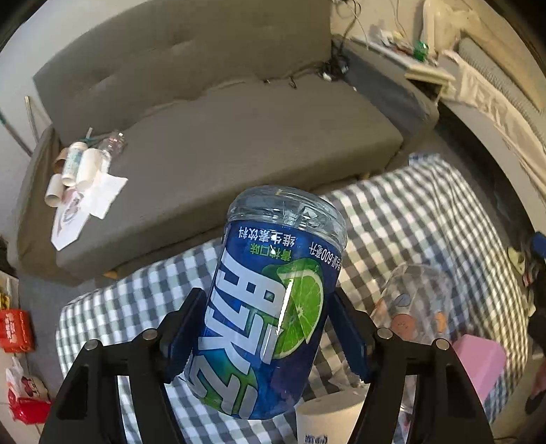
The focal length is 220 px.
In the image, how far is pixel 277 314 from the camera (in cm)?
8.1

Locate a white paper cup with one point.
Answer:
(330,424)

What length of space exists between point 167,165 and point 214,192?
170 mm

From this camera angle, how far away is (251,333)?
77 millimetres

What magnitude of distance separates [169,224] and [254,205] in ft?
1.442

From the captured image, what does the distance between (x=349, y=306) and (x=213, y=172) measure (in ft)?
1.515

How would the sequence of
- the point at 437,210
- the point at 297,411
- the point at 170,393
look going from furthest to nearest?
the point at 437,210 → the point at 170,393 → the point at 297,411

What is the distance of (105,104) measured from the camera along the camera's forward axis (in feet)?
1.681

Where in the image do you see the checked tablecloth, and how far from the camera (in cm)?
(432, 220), 18.1 cm

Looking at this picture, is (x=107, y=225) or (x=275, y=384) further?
(x=107, y=225)

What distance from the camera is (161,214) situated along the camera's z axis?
44.8 centimetres

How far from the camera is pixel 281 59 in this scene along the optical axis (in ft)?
2.190

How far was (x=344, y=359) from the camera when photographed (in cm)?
13.5

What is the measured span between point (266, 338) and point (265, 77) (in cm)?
87.8

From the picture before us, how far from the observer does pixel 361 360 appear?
6.4 cm

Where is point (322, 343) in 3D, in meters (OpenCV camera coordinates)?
(0.038, 0.091, 0.142)

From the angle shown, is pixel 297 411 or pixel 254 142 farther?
pixel 254 142

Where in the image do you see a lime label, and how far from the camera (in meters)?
(270,311), 0.081 meters

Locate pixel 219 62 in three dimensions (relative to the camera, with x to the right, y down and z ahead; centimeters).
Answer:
(-18.3, -57.2, 60.1)

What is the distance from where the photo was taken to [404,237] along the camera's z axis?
0.180 metres
